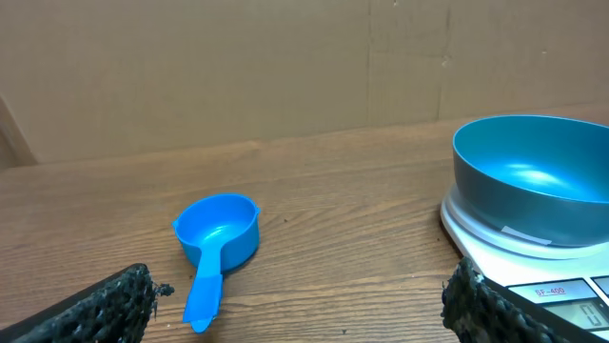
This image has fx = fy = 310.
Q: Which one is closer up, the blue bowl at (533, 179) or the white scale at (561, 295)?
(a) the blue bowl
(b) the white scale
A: b
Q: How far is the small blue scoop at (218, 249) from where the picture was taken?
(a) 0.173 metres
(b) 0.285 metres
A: b
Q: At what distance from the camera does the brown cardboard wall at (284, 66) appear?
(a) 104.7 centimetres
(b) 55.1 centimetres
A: b
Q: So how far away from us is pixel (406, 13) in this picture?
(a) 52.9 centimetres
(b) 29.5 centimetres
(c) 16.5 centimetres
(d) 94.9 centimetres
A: a
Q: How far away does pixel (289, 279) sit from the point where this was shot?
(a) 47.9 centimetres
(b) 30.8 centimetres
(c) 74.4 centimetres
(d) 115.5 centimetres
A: b
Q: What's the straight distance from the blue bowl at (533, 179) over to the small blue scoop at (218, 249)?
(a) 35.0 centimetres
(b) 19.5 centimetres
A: a
